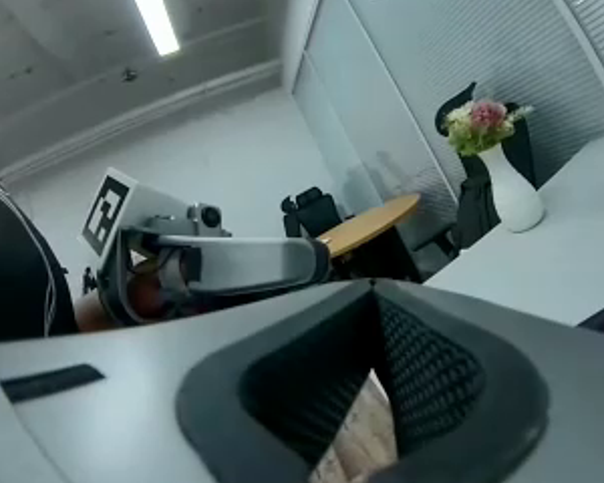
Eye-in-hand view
What's the range from the camera to the point at [121, 11]? Tell me briefly.
=> I'd estimate 2.64 m.
depth of the point at [226, 93]
Tell me briefly.
=> It's about 3.82 m away.
Depth of the point at [298, 194] from the viewer? Tell me briefly.
=> I'd estimate 3.86 m.
Between the point at [282, 89] and the point at [212, 131], how far is it? Tell me briefly.
=> 1.09 m or so.
I'd like to know which is nearer the camera: the point at [105, 216] or the point at [282, 89]. Tell me briefly.
=> It's the point at [105, 216].
